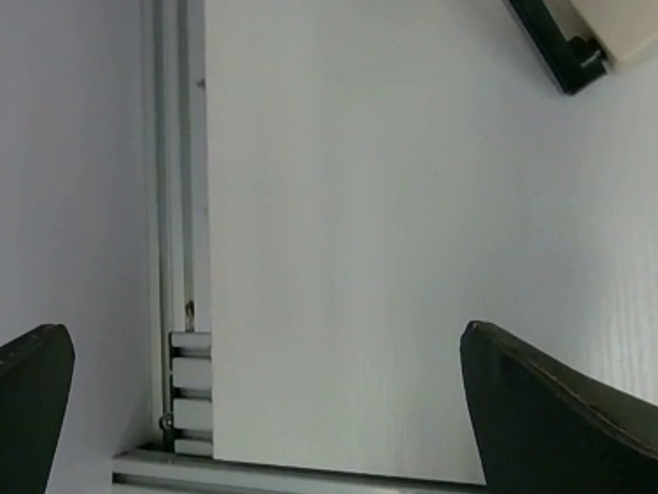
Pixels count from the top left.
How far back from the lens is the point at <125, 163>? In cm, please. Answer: 51.1
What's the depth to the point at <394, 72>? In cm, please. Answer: 42.8
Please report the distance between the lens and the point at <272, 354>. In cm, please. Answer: 44.8
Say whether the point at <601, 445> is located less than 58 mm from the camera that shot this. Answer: No.
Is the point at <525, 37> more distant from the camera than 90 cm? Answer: No.
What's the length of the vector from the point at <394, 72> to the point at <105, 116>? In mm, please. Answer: 215
